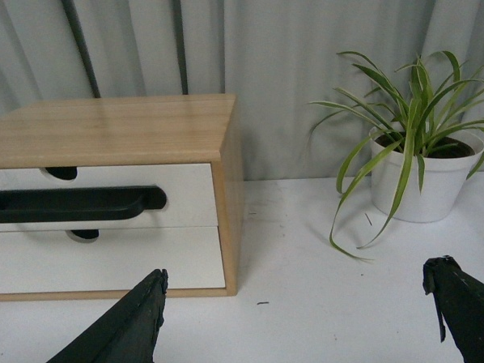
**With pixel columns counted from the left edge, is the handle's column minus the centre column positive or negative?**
negative

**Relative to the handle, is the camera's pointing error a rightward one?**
yes

